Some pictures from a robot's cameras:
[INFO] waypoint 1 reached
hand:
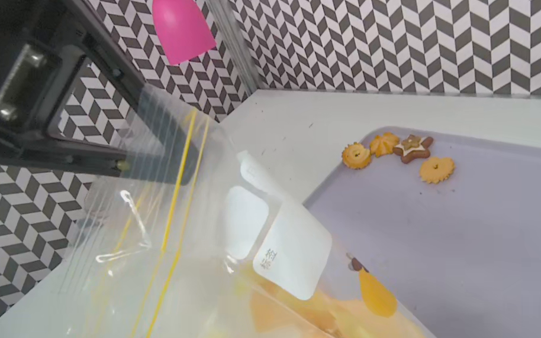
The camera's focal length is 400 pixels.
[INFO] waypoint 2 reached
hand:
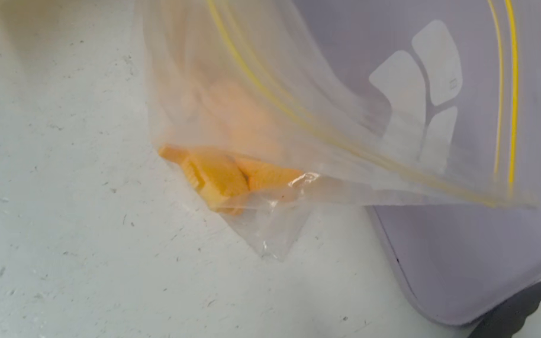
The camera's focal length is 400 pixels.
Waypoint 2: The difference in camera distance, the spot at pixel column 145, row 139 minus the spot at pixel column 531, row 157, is -3.6 inches.
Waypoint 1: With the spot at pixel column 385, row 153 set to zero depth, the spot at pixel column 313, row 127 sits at 4.4 inches.
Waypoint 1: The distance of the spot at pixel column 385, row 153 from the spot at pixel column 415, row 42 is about 7.1 inches.
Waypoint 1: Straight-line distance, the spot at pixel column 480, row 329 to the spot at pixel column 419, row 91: 15.6 inches.
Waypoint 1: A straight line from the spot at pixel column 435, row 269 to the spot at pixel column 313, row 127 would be 12.5 inches long.
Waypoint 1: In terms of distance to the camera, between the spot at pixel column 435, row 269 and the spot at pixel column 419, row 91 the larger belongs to the spot at pixel column 419, row 91.
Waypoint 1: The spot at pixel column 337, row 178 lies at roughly 20.7 inches from the camera.
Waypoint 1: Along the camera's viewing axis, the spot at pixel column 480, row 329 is 12.8 inches out.
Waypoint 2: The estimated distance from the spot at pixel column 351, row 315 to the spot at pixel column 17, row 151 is 8.6 inches.
